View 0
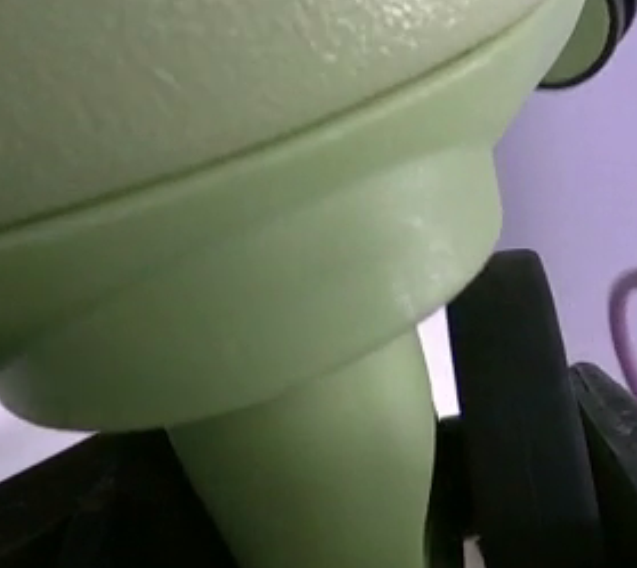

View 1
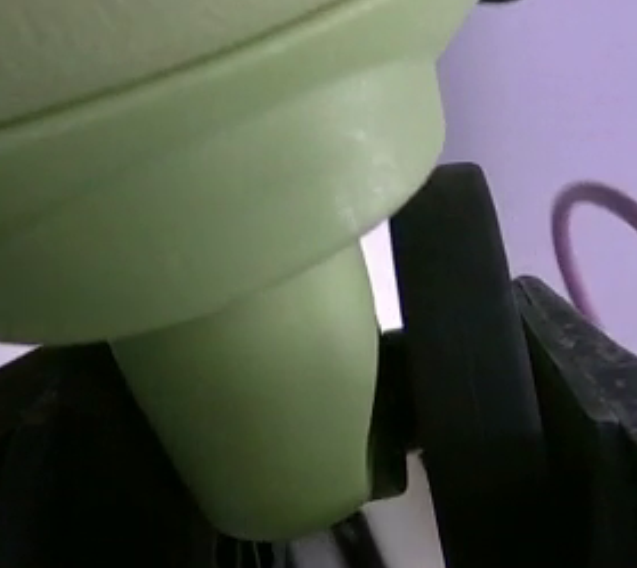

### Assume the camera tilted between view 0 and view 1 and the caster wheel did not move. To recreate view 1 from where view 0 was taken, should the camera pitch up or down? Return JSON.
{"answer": "down"}

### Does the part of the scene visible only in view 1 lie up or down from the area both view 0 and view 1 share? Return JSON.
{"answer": "down"}

